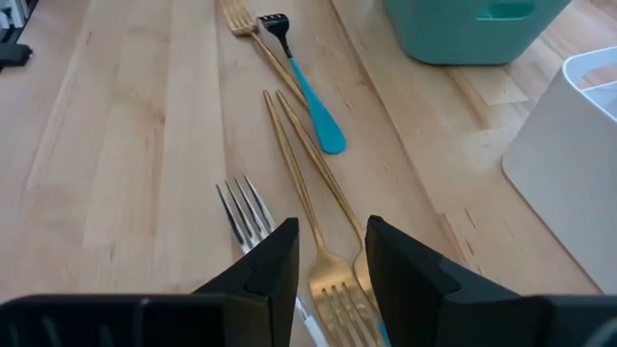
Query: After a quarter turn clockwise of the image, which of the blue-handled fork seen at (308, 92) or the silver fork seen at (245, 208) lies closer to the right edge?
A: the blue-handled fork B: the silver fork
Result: A
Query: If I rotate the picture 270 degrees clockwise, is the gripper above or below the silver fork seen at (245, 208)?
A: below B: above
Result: B
